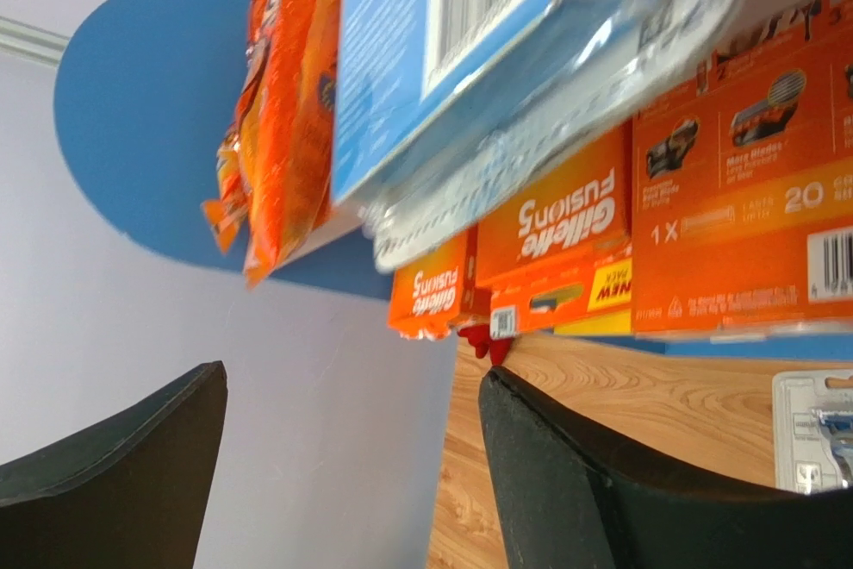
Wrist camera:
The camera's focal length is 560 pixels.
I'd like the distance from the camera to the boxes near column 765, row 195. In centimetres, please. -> Depth: 16.5 centimeters.
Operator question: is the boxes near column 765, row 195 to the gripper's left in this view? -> No
